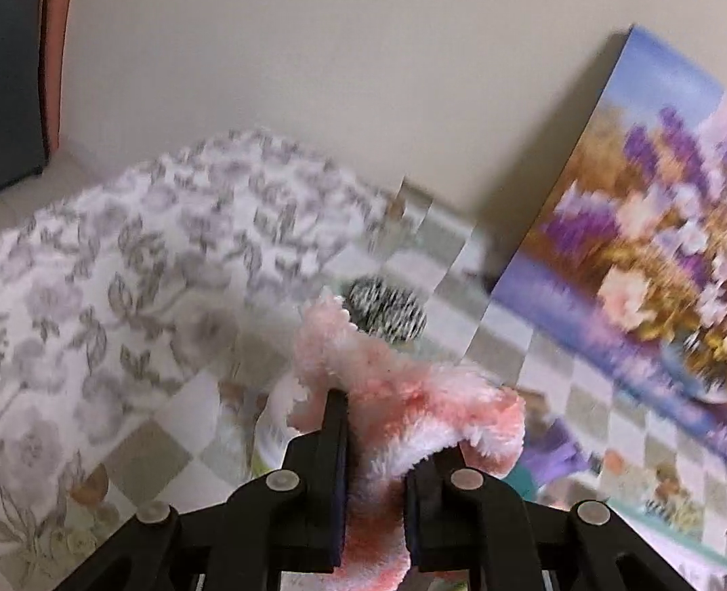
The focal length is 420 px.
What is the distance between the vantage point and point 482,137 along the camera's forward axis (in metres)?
0.539

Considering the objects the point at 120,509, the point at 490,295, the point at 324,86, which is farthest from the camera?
the point at 324,86

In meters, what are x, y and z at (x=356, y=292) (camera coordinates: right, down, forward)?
(-0.008, -0.003, 0.421)

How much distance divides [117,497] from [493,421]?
0.916ft

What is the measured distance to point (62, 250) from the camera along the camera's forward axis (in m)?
0.369

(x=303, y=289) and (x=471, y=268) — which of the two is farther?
(x=471, y=268)

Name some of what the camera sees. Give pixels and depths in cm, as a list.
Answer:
- flower painting [707, 270]: 38.4 cm
- floral cloth [64, 290]: 33.7 cm

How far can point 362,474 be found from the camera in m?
0.087

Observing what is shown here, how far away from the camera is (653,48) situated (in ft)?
1.102

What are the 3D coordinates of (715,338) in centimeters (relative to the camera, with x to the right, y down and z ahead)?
(45.9, 5.7, 39.8)

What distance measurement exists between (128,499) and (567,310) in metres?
0.502

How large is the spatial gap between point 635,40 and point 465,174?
1.039ft

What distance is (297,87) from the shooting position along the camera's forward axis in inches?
24.77

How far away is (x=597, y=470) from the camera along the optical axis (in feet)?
1.197

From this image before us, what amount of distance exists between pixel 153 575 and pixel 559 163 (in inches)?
23.20

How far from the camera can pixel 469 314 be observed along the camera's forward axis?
48.3cm

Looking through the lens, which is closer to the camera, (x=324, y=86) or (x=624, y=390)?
(x=624, y=390)

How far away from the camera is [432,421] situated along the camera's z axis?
0.287 ft
